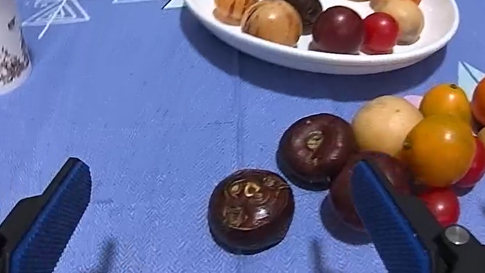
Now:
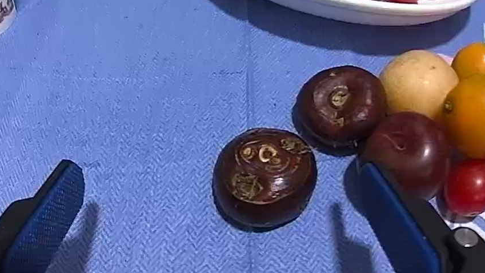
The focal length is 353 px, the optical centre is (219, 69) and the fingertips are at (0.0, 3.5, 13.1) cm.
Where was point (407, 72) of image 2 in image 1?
[375, 116]
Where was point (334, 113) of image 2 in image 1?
[309, 154]
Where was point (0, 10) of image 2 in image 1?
[17, 65]
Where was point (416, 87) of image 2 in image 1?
[382, 128]
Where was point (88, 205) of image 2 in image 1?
[103, 239]
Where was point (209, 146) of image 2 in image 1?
[204, 185]
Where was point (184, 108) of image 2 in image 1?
[183, 153]
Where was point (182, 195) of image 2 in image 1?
[183, 225]
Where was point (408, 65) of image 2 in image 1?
[375, 110]
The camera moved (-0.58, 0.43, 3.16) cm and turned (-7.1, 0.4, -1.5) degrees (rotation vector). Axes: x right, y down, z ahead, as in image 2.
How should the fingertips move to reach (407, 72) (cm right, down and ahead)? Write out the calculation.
Same point in image 1: (375, 116)
Lens distortion: too large to triangulate
Depth ≈ 15.0 cm
Right of the camera ≈ 8.9 cm
Down from the camera ≈ 0.2 cm
Offset = (right, down, depth) − fingertips = (8.9, 0.2, 15.0) − (0.0, 3.5, 13.1) = (8.9, -3.3, 1.9) cm
Is that point where the fingertips would close? no
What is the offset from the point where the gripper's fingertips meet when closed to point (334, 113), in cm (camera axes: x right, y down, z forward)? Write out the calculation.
Same point in image 1: (309, 154)
Lens distortion: small
Without the rotation = (309, 154) rotated by (7.1, -0.4, 1.5) degrees = (303, 111)
Parallax in x = 303 − 334 = -31 px
Pixels from centre = 303 − 219 = 84 px
Depth = (focal length × move right − pixels from centre × move ahead) / parallax = (353 × (-0.58) − 84 × 3.16) / (-31) = (-204.74 − 265.44) / (-31) = -470.18 / (-31) = 15.2 cm
Right of the camera ≈ 5.2 cm
Down from the camera ≈ 2.0 cm
Offset = (right, down, depth) − fingertips = (5.2, 2.0, 15.2) − (0.0, 3.5, 13.1) = (5.2, -1.5, 2.1) cm
Is that point where the fingertips would close? no
